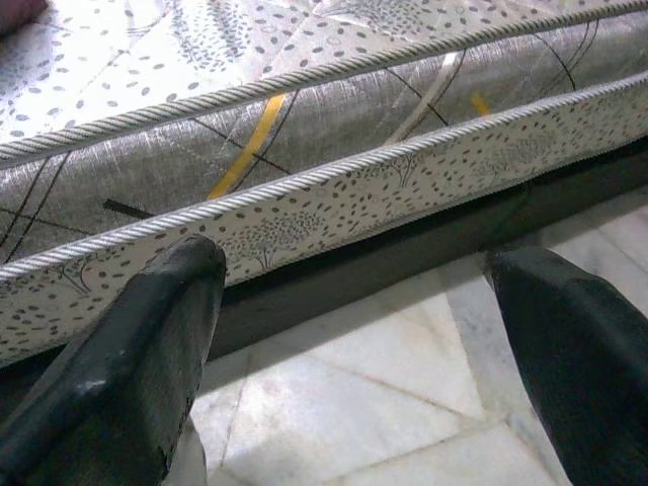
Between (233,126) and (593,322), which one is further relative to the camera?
(233,126)

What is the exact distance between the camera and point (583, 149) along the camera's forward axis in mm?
524

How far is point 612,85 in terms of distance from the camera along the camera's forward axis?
418mm

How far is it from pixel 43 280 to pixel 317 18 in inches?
11.09

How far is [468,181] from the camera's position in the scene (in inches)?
17.86

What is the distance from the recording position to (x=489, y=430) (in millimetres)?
595

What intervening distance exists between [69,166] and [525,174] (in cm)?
48.6

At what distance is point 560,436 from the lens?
0.077m

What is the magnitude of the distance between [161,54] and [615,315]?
0.315 meters

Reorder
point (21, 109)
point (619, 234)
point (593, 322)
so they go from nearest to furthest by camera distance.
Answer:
point (593, 322), point (21, 109), point (619, 234)

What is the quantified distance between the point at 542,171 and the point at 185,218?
0.452m

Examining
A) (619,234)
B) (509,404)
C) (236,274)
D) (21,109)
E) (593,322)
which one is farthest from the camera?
(619,234)

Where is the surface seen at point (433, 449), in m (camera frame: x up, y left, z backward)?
(-0.297, -0.156, -0.577)

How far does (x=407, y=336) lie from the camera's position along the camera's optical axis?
25.76 inches

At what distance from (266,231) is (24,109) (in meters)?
0.185

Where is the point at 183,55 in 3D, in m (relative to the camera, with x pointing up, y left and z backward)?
(0.130, 0.099, -0.297)

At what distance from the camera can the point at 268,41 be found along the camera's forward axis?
31.2 centimetres

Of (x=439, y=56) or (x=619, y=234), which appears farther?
(x=619, y=234)

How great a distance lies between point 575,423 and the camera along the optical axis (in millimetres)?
72

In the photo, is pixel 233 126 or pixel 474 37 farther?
pixel 474 37

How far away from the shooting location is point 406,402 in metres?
0.604

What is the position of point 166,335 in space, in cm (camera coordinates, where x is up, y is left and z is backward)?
(-1.6, 2.5, -6.5)

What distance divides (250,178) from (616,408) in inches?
10.63
